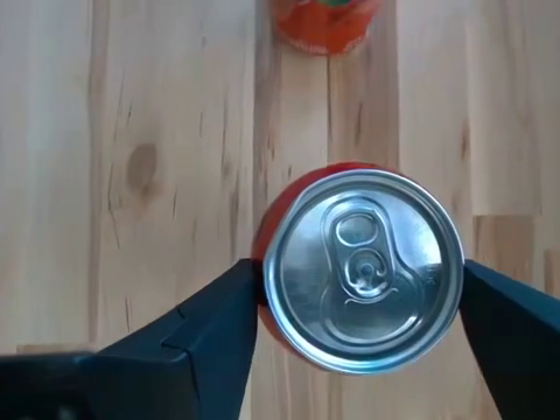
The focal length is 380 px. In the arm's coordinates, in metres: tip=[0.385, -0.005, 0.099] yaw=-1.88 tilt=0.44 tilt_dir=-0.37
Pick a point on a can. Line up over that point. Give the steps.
Can: pixel (356, 249)
Where the gripper would land: (367, 275)
Gap right in the image ≈ -0.005 m
Gap up in the image ≈ 0.008 m
Image right, in the arm's axes = (cos(yaw), sin(yaw)) = (cos(-1.88), sin(-1.88)) = (-0.304, -0.953)
Image up, in the arm's axes = (-sin(yaw), cos(yaw)) = (0.953, -0.304)
Move = gap right × image right + gap up × image up = -0.005 × (-0.304, -0.953) + 0.008 × (0.953, -0.304) = (0.009, 0.002) m
Target = tip + move = (0.385, -0.005) + (0.009, 0.002) = (0.394, -0.003) m
Length of the move = √(0.009² + 0.002²) = 0.009 m
Lined up to begin with (within 0.02 m)? 0.009 < 0.02, so yes
